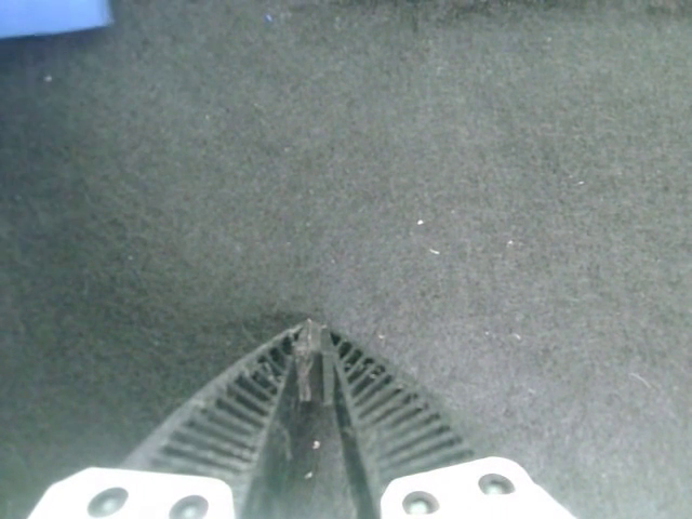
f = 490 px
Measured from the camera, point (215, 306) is 13.4 cm away.
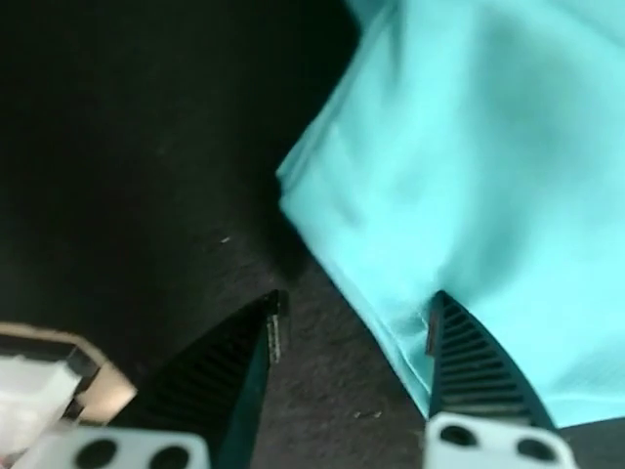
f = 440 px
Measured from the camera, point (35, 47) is 10.7 cm away.
